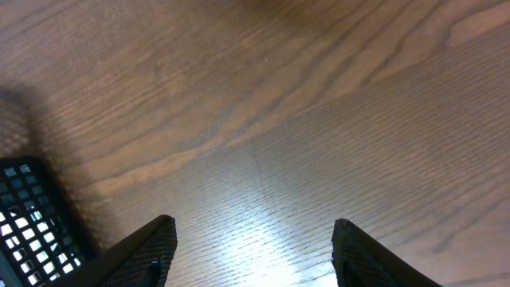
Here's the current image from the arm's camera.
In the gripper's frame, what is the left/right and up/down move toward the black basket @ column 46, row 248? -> 19.6 centimetres to the left, then 12.2 centimetres down.
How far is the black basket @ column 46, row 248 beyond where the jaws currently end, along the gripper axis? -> 10.6 centimetres.
